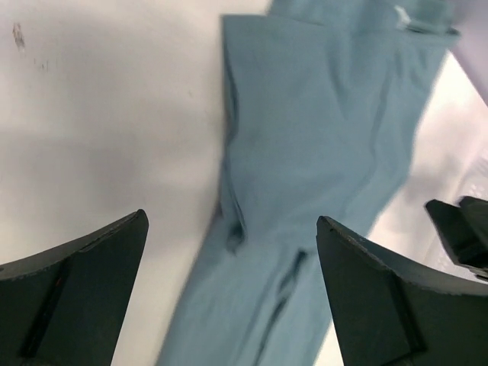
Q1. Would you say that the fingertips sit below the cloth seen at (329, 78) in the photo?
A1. yes

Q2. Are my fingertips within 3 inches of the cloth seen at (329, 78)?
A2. no

